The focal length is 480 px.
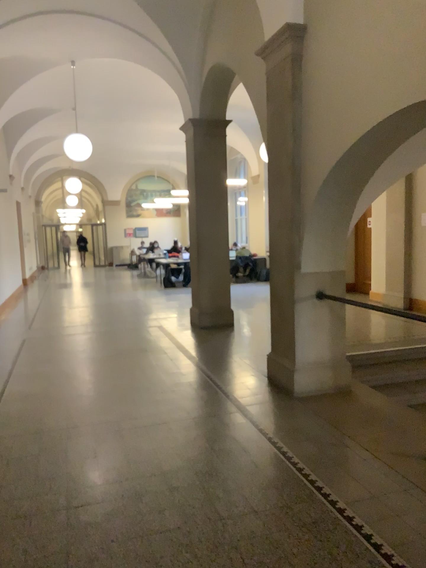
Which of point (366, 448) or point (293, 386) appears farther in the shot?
point (293, 386)

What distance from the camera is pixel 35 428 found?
3.76 m

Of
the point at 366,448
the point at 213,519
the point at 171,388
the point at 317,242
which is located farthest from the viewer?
the point at 171,388

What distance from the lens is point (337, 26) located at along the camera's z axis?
3.61 meters

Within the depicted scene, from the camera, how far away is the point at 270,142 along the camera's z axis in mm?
4461

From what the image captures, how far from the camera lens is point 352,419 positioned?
379 centimetres

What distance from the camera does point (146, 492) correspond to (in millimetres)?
2820

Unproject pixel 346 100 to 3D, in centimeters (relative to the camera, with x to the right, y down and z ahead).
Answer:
(100, -132, 354)

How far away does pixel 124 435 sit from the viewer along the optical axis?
11.8 ft

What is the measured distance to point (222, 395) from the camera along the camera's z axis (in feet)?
14.6

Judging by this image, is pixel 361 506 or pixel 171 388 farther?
pixel 171 388

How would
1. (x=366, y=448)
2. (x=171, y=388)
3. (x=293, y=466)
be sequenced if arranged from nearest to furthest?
1. (x=293, y=466)
2. (x=366, y=448)
3. (x=171, y=388)

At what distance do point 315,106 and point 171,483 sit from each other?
3108mm

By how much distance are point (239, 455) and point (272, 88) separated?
3.16 meters

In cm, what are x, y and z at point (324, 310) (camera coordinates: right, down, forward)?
(105, 31, 445)

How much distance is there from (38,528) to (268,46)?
4.12 meters

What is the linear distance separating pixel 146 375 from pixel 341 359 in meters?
1.99

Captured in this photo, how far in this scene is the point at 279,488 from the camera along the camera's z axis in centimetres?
283

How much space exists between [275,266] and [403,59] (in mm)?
2140

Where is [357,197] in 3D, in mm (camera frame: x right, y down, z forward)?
(1287, -712, 4219)

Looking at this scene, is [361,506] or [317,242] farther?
[317,242]

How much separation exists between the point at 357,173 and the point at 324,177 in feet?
0.92

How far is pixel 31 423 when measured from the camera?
3844mm
